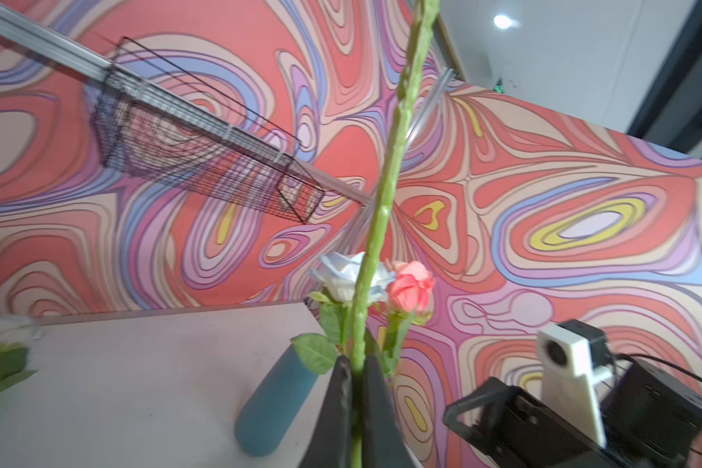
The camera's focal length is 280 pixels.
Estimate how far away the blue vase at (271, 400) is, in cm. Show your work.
Real span ≈ 8.8 cm
Edge pixels: (256, 389), (294, 417)
Span in pixels = sqrt((294 - 256)^2 + (417 - 389)^2) = 47 px
Distance from the camera = focal length * real span / span in pixels = 280 * 8.8 / 47 = 52.4 cm
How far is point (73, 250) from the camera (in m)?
0.518
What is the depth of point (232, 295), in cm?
84.2
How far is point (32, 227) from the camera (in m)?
0.464
